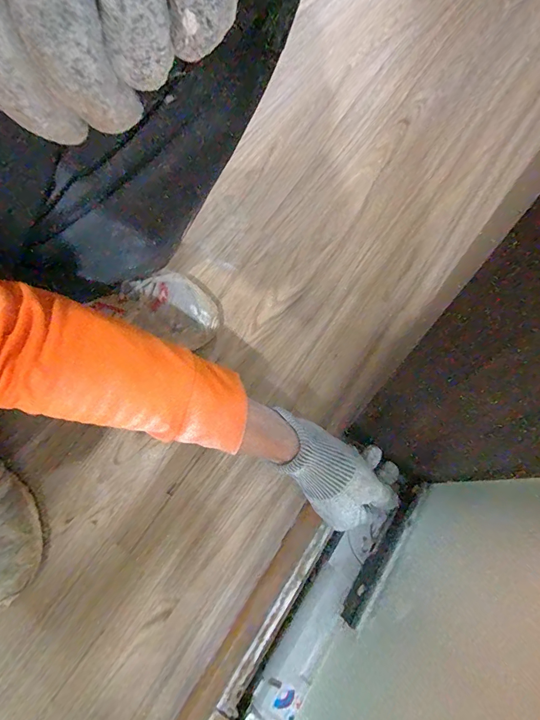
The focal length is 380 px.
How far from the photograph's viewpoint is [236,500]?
1.475 feet

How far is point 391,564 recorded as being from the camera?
0.37m

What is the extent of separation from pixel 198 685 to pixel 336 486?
248mm

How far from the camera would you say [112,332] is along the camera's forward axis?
1.073 ft

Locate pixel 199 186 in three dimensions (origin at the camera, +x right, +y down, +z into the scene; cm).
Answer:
(-6.8, -16.6, 36.7)

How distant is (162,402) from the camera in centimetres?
32.6

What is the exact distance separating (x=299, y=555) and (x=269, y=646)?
0.09 meters

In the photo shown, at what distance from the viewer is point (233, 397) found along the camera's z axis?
35.4cm

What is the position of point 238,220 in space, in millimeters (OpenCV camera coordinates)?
(-50, -222, 607)

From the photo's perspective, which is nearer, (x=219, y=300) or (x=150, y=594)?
(x=150, y=594)

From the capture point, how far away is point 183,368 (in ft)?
1.13

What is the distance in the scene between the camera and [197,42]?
122mm

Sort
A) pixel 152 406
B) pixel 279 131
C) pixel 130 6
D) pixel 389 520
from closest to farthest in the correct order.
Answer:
pixel 130 6 < pixel 152 406 < pixel 389 520 < pixel 279 131

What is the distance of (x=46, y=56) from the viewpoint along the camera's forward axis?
0.11 metres

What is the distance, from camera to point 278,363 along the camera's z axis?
1.666ft

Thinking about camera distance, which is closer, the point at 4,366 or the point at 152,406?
the point at 4,366

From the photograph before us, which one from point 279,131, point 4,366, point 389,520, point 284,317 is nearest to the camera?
point 4,366

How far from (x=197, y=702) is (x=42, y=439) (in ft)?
1.06

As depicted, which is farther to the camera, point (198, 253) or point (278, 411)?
point (198, 253)

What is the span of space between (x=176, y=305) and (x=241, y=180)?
28.8cm

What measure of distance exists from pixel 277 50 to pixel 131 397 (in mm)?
289

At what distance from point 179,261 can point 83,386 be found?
307mm

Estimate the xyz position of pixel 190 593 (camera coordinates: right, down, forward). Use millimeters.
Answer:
(-86, 253, 416)
